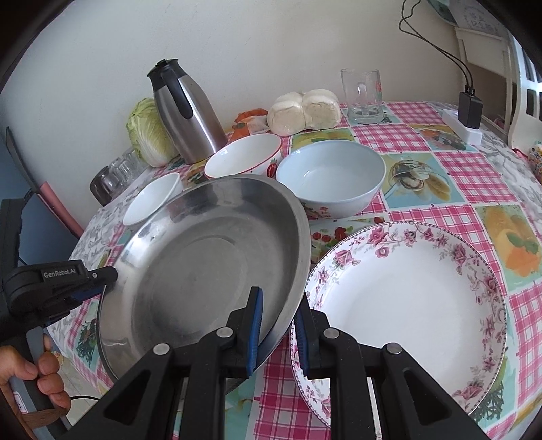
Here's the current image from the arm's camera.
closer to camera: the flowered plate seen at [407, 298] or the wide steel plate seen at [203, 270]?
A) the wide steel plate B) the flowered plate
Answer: B)
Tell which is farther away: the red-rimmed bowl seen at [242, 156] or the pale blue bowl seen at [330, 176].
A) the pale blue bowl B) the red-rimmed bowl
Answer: B)
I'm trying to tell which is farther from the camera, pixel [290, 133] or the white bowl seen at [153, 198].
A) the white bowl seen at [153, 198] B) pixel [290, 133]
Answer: B)
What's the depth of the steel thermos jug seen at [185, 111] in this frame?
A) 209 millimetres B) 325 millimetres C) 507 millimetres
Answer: B)
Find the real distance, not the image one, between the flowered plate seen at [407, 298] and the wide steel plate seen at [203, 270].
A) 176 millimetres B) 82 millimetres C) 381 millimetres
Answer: A)
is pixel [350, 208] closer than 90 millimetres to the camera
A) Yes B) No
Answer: B)
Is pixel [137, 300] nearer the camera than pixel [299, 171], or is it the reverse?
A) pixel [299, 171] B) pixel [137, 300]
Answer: B)
